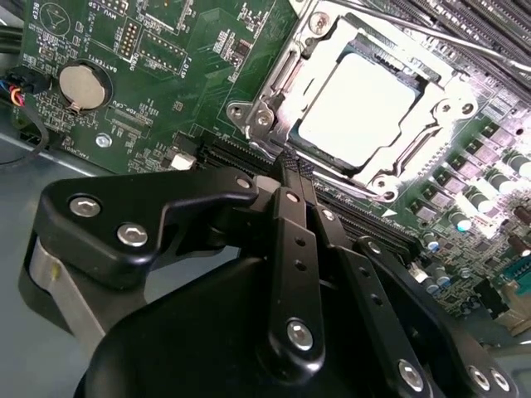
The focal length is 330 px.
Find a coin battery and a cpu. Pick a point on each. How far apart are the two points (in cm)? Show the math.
Coin battery: at (84, 83), depth ≈ 14.5 cm
Cpu: at (357, 103), depth ≈ 14.6 cm
Difference across the image ≈ 12.2 cm
Depth difference = 14.6 − 14.5 = 0.1 cm
Total distance = √(difference across the image² + depth difference²) = √(12.2² + 0.1²) = 12.2 cm
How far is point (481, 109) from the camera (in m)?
0.154
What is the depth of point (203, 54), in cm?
14.4
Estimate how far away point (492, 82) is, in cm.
14.8
